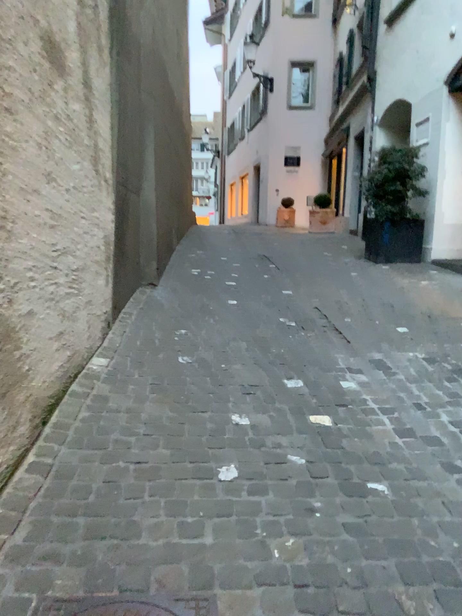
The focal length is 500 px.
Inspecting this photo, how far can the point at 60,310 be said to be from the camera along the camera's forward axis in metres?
2.45

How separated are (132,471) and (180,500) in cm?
27

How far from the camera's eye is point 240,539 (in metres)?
1.69

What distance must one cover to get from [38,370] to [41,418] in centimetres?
23

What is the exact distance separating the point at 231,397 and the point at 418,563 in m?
1.29

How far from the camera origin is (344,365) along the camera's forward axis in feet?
10.6

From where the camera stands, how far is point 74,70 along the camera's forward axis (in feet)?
9.16

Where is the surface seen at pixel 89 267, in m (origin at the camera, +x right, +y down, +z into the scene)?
(-0.85, -0.21, 3.03)

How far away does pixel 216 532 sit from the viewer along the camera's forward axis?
1716 mm

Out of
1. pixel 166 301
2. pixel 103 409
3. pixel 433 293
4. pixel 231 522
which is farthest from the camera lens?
pixel 433 293

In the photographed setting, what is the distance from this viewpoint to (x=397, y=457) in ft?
7.31

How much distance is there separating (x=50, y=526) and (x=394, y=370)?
225cm

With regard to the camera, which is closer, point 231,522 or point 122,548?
point 122,548

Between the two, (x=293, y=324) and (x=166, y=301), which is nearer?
(x=293, y=324)

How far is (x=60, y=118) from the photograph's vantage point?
2.52 m

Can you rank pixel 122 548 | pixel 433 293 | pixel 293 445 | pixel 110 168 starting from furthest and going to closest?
pixel 433 293 → pixel 110 168 → pixel 293 445 → pixel 122 548

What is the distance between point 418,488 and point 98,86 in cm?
297

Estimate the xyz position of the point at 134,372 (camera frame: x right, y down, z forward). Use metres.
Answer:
(-0.55, 0.42, 2.92)

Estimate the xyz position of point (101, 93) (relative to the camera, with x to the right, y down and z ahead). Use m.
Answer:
(-0.86, -1.37, 3.34)

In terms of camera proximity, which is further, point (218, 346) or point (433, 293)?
point (433, 293)

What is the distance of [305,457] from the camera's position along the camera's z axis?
7.19 feet

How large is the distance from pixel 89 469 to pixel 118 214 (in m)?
2.44

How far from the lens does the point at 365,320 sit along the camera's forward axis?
166 inches
